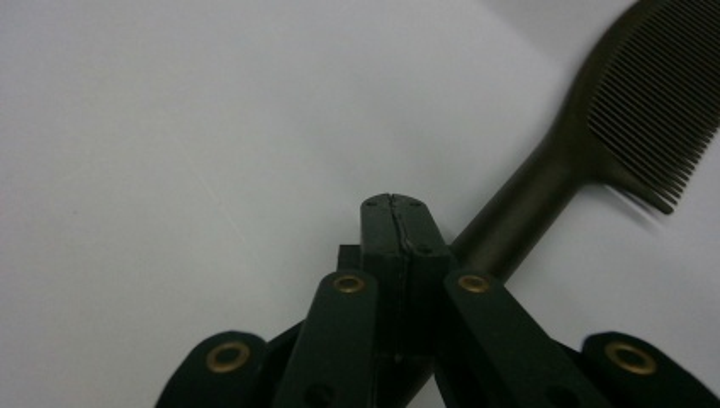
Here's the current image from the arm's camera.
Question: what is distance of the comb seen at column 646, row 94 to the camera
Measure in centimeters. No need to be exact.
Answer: approximately 14 cm

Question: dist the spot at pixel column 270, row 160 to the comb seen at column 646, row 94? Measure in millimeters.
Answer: approximately 141 mm

